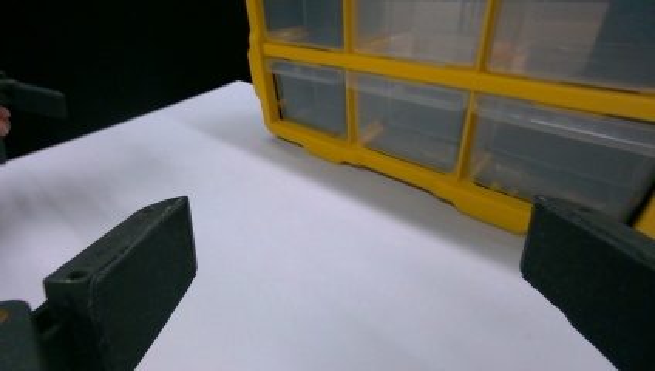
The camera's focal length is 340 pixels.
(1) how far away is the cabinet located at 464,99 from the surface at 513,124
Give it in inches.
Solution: 1.6
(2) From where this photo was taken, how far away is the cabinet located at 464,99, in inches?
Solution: 10.0
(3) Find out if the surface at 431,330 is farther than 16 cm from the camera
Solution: Yes
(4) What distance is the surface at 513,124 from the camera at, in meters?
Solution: 0.234
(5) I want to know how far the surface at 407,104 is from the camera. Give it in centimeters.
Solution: 29.5
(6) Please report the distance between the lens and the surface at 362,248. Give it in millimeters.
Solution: 270
